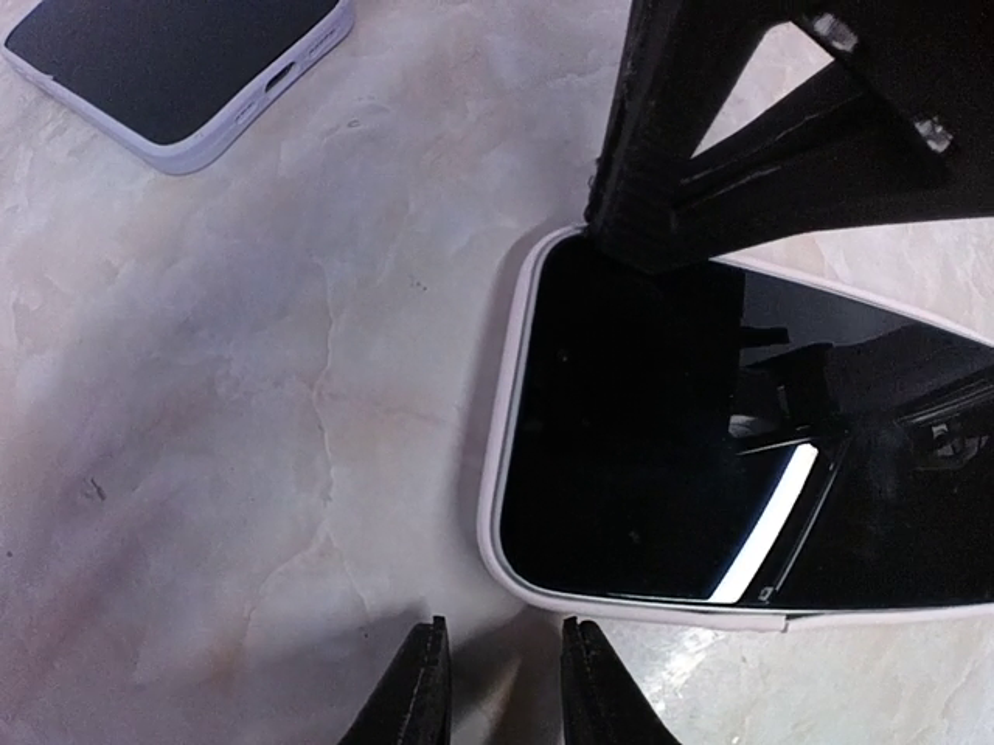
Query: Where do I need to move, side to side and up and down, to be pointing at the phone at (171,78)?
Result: Move 9.2 centimeters to the left and 10.9 centimeters up.
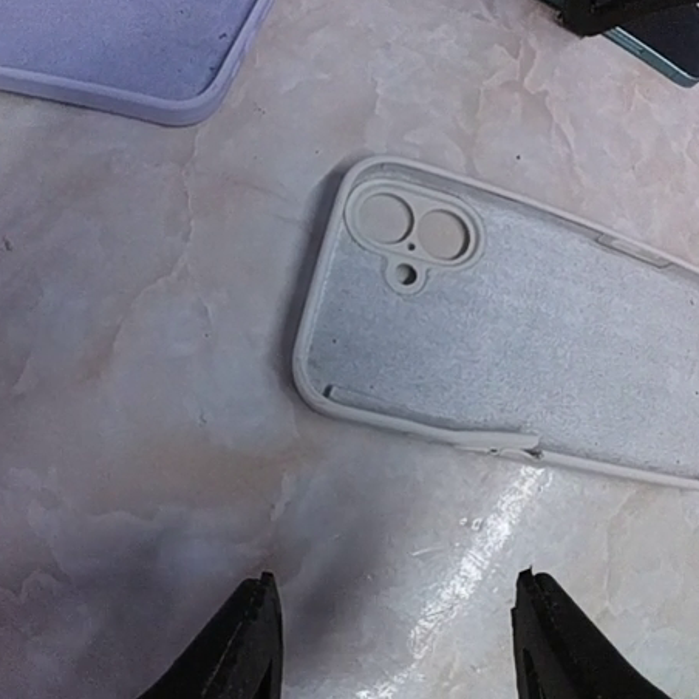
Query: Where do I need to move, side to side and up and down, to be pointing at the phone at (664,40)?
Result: Move 12.6 centimeters to the right and 11.7 centimeters up.
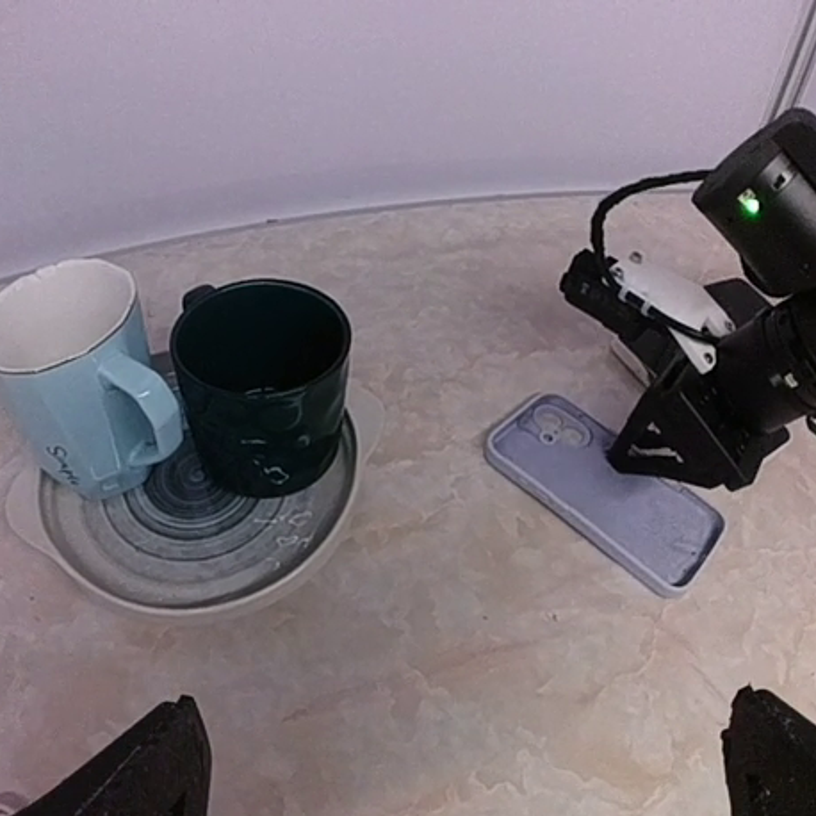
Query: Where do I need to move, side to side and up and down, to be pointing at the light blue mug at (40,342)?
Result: Move 20.8 centimeters to the left and 0.9 centimeters up.
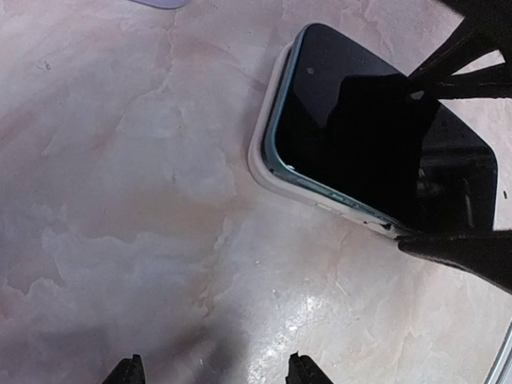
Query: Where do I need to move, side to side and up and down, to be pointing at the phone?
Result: Move 5.4 centimeters to the right and 5.8 centimeters up.
